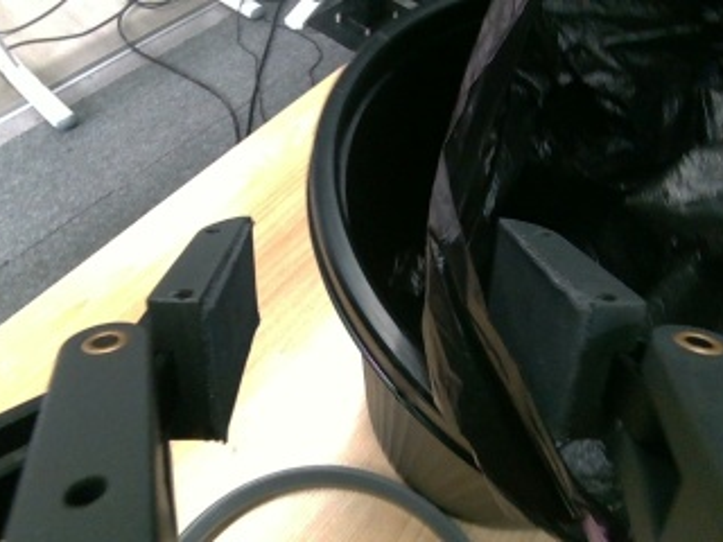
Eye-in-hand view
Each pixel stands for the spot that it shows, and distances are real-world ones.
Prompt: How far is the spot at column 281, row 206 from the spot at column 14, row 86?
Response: approx. 154.7 centimeters

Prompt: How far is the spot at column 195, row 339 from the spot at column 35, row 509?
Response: approx. 3.4 centimeters

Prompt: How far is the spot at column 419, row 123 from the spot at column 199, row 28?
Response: approx. 178.7 centimeters

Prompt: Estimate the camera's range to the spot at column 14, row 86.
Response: approx. 152.7 centimeters

